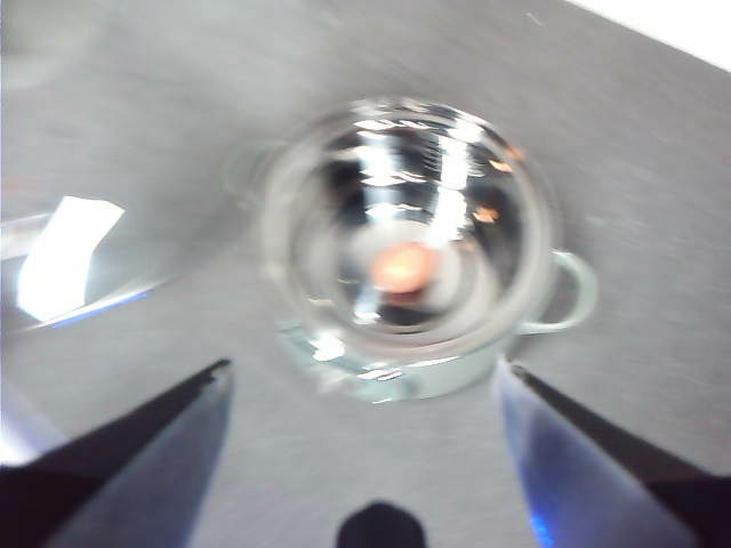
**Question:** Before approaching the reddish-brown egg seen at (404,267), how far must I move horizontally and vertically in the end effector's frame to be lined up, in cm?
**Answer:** Right by 2.8 cm, then down by 8.8 cm.

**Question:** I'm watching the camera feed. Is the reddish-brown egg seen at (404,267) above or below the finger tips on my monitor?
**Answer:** Above.

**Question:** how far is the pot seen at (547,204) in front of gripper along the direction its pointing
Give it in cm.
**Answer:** 28.1 cm.

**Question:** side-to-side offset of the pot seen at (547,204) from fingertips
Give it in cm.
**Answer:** Right by 13.7 cm.

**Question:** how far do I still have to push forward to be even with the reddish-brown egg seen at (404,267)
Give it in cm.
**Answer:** 31.1 cm.

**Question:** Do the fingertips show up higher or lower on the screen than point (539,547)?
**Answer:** Higher.

